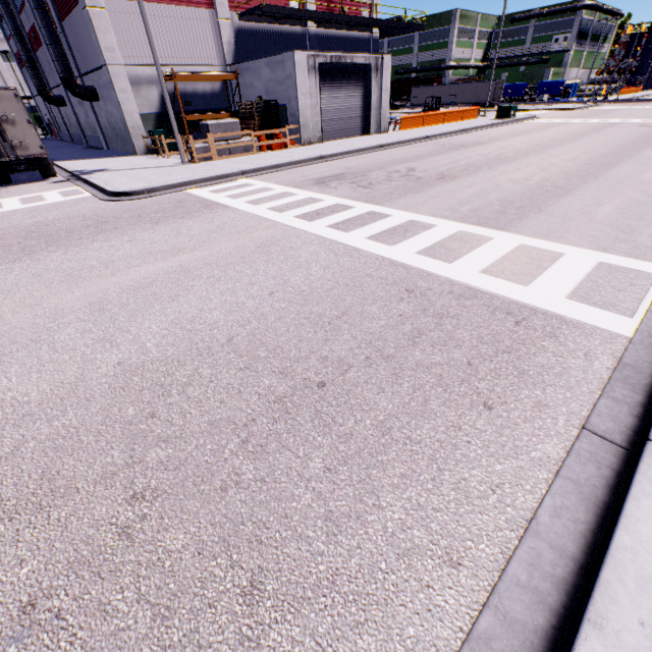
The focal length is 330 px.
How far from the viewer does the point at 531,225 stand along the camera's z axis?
25.7ft

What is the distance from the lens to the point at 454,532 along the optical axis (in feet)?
8.14

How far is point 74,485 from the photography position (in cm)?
296

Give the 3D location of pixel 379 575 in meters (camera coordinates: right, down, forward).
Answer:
(0.37, 1.75, 2.29)

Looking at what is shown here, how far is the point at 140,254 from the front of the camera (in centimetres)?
768

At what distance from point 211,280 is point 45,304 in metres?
2.91

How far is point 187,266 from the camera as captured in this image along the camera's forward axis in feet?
22.7

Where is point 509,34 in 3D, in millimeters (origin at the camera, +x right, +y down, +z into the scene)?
(38638, -61329, 68500)

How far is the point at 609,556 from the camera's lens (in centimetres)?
206

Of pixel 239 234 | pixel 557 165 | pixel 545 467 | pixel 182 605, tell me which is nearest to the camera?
pixel 182 605

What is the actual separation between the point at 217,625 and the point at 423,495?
1.71 m

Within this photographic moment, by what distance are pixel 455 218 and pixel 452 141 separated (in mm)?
17180

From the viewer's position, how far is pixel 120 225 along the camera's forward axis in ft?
31.8

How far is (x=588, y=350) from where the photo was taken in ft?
13.4

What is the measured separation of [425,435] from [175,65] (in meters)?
28.4

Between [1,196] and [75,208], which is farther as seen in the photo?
[1,196]

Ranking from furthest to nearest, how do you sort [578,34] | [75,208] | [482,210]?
[578,34] → [75,208] → [482,210]

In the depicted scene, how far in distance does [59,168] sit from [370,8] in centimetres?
2988

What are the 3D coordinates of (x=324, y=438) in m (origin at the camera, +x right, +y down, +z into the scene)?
(-0.02, 1.11, 3.23)

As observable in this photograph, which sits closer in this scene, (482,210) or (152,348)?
(152,348)

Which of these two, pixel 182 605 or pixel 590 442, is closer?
pixel 182 605

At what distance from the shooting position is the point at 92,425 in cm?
353

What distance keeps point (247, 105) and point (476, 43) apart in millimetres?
74242
